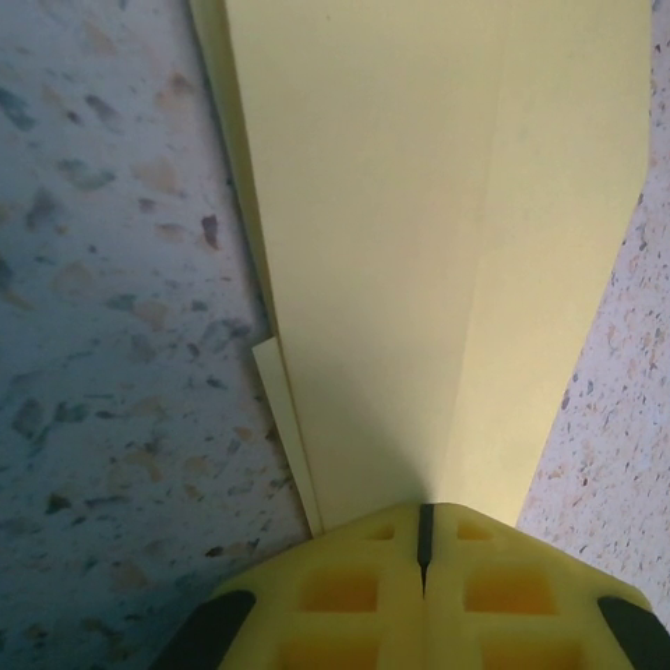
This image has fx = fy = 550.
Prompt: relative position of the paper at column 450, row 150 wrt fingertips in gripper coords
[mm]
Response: 3 mm right / 60 mm up / 17 mm forward.

